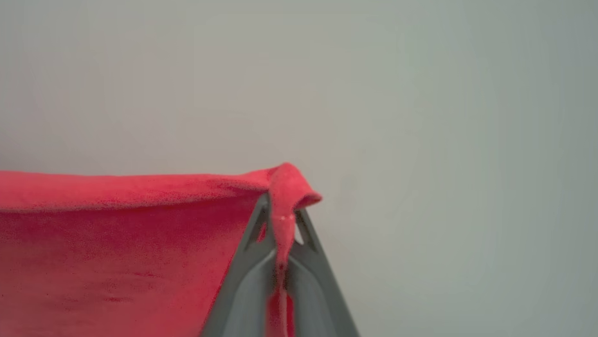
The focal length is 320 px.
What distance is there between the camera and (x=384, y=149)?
32.8 centimetres

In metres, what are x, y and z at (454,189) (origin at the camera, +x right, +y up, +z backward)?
(0.158, -0.021, -0.337)

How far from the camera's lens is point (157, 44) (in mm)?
309

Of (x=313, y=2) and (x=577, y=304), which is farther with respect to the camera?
(x=577, y=304)

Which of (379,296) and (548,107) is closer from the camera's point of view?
(548,107)

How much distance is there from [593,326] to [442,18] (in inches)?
15.66

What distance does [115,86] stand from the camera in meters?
0.331

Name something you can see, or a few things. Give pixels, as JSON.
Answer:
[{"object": "garment", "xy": [51, 265]}]

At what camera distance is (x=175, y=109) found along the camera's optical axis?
33.2 centimetres

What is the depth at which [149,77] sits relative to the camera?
1.058 feet

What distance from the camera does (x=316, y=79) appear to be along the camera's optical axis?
30.9 centimetres

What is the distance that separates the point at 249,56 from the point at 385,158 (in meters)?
0.170

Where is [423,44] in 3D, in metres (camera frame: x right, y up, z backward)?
(0.110, 0.111, -0.293)

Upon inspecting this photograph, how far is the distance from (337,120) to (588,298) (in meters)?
0.348

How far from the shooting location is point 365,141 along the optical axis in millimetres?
327

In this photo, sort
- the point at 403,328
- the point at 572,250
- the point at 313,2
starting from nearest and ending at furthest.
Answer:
the point at 313,2 → the point at 572,250 → the point at 403,328

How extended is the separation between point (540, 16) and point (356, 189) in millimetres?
218

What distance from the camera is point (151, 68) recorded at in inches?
12.56
